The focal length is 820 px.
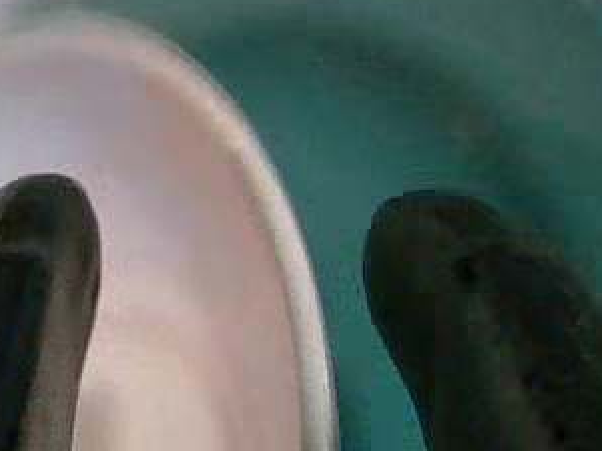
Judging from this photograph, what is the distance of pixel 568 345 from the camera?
70 millimetres

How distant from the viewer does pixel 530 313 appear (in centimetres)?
7.3

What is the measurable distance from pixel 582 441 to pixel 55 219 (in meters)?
0.053

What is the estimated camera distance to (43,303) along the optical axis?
0.071m

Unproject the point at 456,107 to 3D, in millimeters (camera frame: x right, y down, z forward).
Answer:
(27, -21, 146)

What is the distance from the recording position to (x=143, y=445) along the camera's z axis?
152 millimetres

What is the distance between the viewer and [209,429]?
143 mm

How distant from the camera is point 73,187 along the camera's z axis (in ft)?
0.310

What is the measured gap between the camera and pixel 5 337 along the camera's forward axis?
65mm

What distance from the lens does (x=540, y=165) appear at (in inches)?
5.42

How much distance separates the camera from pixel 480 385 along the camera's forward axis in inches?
2.96

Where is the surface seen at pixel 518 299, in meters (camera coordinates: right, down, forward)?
(0.018, 0.006, 0.074)

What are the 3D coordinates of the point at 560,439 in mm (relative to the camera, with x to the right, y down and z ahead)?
(19, 16, 66)
